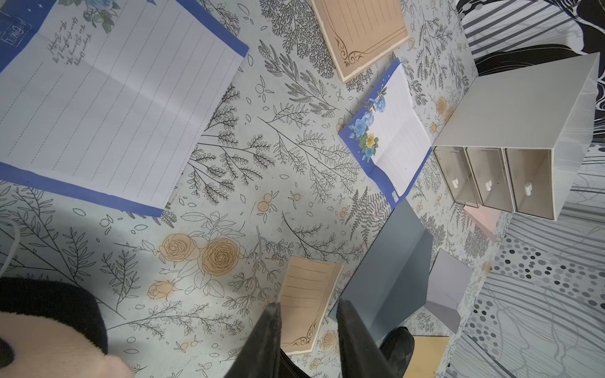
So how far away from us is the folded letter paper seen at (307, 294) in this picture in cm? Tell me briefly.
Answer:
About 29.1 cm.
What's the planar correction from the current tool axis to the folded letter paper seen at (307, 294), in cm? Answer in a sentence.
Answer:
Move the gripper 0.1 cm right and 16.3 cm down.
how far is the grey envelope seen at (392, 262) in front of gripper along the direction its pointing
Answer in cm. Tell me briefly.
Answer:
Looks like 21.9 cm.
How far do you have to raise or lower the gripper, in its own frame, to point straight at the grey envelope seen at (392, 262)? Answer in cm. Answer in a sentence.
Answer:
In the tool frame, the vertical correction needed to align with the grey envelope seen at (392, 262) is 18.9 cm down.
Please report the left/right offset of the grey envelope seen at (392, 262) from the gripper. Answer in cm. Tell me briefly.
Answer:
From here, 15.2 cm right.
